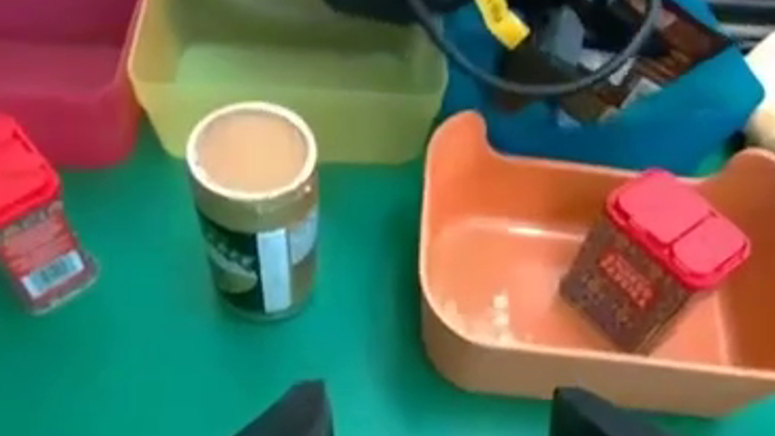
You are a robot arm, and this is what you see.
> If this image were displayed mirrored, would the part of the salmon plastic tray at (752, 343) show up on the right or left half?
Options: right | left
left
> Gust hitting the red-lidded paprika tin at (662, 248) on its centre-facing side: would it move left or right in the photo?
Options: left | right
right
